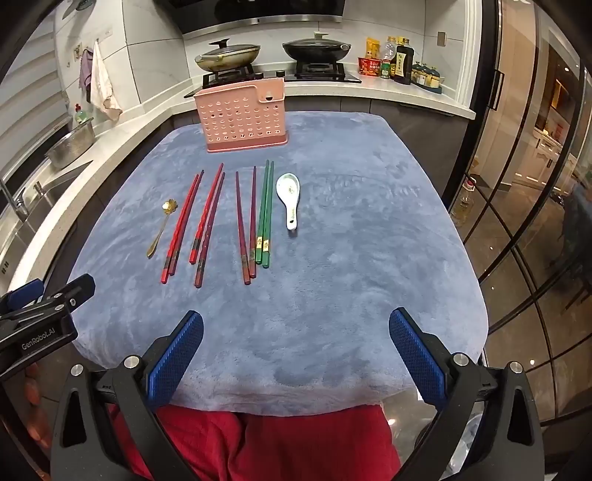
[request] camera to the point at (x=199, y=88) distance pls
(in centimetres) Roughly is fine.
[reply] About 83 centimetres.
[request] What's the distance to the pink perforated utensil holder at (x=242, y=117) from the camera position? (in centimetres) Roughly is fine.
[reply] About 40 centimetres.
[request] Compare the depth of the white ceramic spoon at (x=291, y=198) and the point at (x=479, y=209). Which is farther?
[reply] The point at (x=479, y=209).
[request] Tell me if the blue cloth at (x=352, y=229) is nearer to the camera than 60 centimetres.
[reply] Yes.
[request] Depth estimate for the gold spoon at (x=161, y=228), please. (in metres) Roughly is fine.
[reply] About 0.33 metres.
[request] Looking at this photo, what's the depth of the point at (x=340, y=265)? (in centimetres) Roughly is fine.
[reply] About 27 centimetres.
